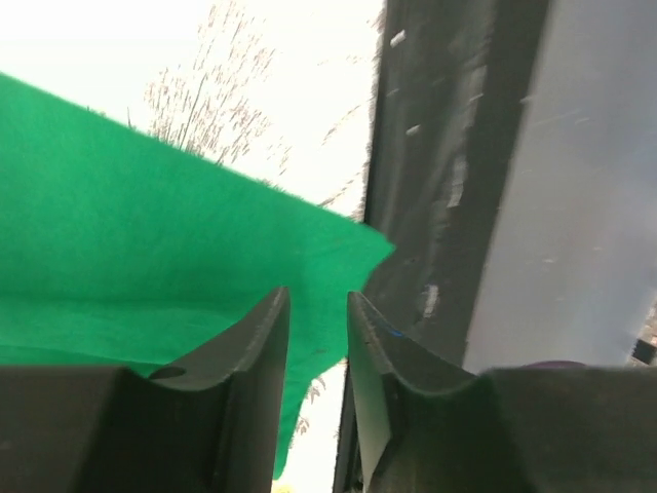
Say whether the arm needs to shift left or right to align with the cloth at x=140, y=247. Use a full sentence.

Relative to my fingers, the cloth at x=140, y=247 is on my left.

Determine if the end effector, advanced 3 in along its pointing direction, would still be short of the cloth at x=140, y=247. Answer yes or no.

No.

